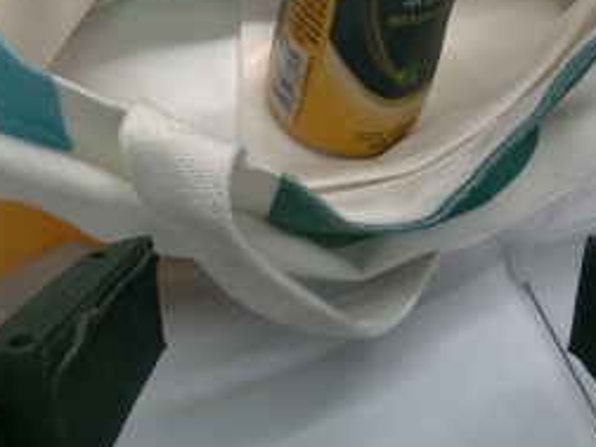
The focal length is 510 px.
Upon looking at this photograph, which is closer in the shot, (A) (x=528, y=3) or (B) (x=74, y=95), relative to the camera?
(B) (x=74, y=95)

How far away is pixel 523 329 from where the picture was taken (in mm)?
170

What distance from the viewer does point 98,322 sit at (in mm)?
74

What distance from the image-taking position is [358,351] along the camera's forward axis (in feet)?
0.53

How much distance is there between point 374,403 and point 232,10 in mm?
170

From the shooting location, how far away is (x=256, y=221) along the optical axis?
111mm

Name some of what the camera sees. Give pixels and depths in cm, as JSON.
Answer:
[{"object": "bottle", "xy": [365, 46], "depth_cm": 15.0}]

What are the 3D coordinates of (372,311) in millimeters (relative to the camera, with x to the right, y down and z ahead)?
(19, 22, 130)

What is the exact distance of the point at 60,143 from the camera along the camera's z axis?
4.06 inches

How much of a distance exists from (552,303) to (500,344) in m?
0.02

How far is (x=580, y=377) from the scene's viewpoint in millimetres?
163

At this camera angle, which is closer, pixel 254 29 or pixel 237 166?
pixel 237 166

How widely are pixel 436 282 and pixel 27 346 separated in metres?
0.14

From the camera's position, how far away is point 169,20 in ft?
0.71

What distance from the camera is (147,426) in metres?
0.14

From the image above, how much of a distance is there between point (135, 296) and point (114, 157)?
0.03 meters

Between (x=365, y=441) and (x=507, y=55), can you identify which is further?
(x=507, y=55)

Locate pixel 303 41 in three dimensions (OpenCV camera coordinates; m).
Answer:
(0.002, -0.056, 0.159)
